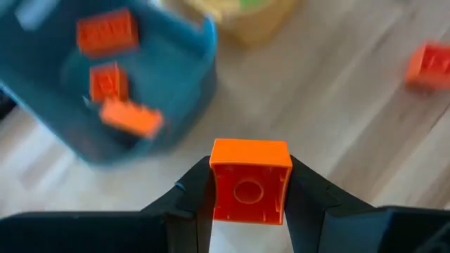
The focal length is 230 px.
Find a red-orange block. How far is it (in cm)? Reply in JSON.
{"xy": [250, 164], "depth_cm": 8.6}
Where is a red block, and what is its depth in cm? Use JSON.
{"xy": [429, 70], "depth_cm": 19.9}
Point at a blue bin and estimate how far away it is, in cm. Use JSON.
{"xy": [44, 66], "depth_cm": 25.7}
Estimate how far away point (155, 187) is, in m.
0.23
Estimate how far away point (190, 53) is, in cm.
25.2
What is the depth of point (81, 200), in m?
0.24
